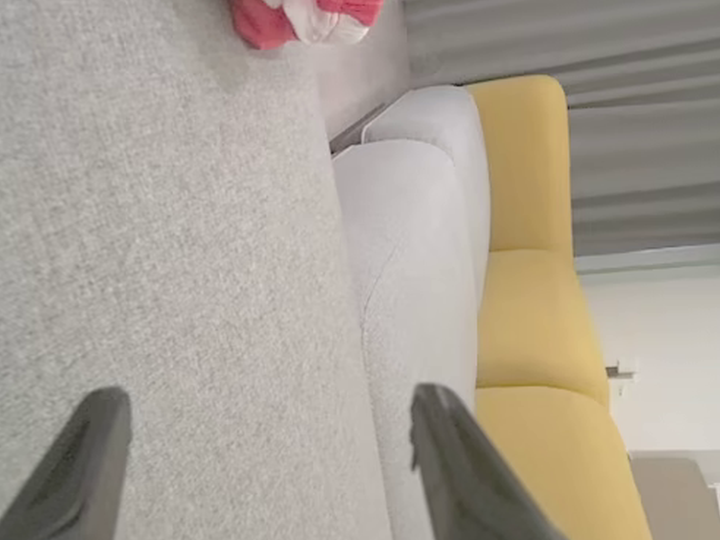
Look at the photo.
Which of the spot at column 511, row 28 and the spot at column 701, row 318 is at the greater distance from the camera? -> the spot at column 511, row 28
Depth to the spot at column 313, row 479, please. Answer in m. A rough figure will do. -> 0.3 m
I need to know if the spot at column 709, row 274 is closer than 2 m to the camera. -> no
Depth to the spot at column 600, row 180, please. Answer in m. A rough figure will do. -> 3.8 m
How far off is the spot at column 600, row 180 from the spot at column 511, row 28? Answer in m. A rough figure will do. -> 0.9 m
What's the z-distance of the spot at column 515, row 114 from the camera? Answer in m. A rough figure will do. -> 2.9 m
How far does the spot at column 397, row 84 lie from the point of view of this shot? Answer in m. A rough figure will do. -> 3.2 m
